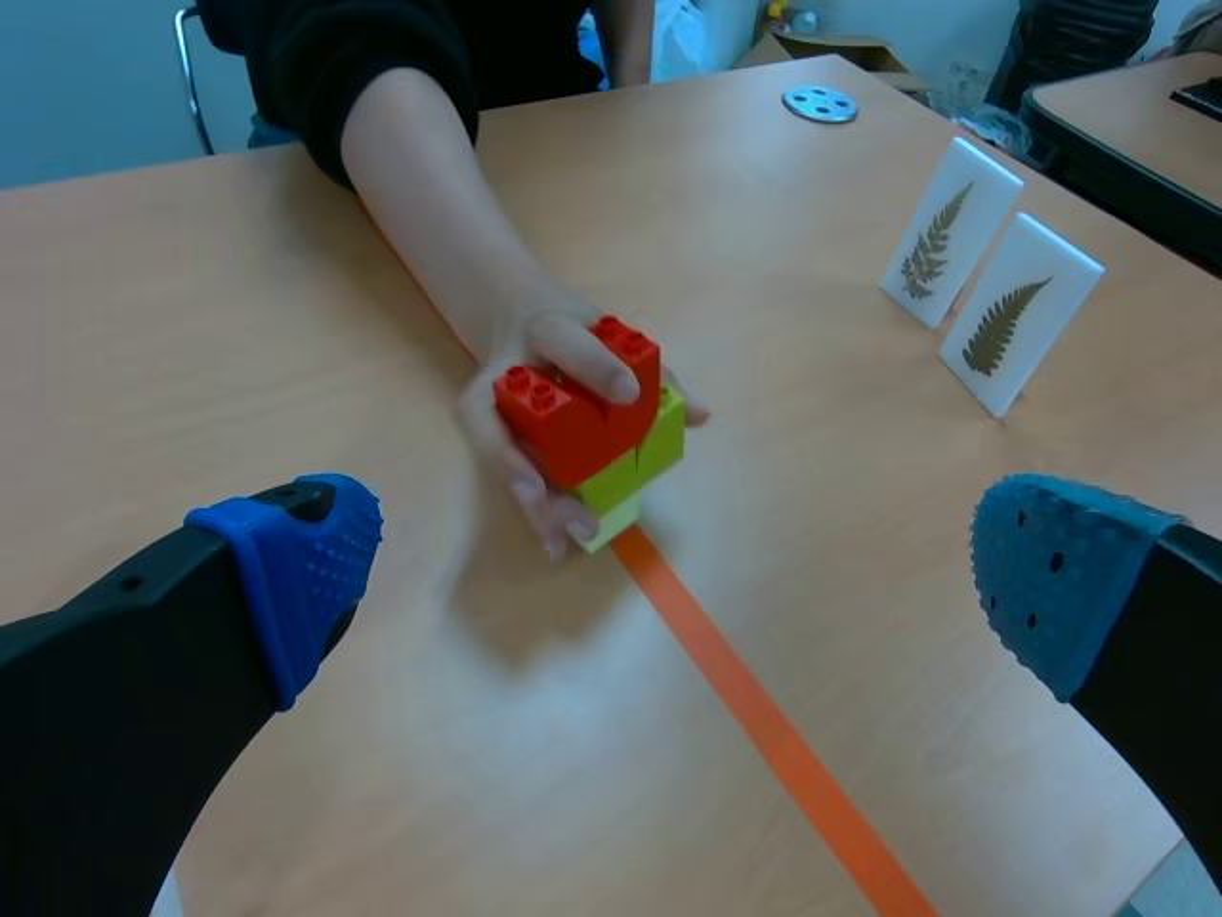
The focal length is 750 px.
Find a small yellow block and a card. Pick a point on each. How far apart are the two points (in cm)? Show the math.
Small yellow block: pixel (659, 449), depth ~ 34.5 cm
Card: pixel (1037, 277), depth ~ 41.5 cm
Offset across the image ~ 23.6 cm
Depth offset = 41.5 - 34.5 = 7.0 cm
Straight-line distance = sqrt(offset across the image**2 + depth offset**2) = sqrt(23.6**2 + 7.0**2) = 24.6 cm
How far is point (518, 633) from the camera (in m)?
0.339
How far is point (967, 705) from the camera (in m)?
0.341
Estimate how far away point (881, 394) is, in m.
0.466
